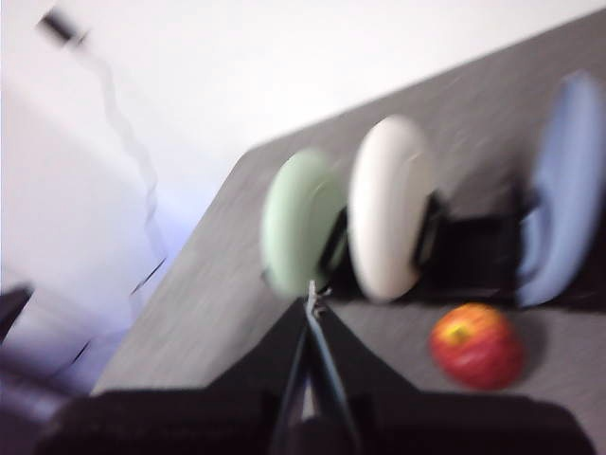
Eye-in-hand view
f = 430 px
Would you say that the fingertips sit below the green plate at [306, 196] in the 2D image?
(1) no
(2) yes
(2)
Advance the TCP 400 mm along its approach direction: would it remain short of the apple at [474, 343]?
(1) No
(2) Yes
(1)
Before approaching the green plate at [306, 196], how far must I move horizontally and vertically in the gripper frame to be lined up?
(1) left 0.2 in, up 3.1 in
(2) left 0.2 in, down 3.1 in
(2)
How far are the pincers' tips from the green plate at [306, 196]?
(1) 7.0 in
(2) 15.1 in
(2)
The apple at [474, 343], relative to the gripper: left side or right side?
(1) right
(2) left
(1)
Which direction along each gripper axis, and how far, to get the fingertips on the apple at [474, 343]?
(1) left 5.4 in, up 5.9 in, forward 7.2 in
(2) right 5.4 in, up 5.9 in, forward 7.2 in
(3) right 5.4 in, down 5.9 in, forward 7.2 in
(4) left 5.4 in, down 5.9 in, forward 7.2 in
(3)
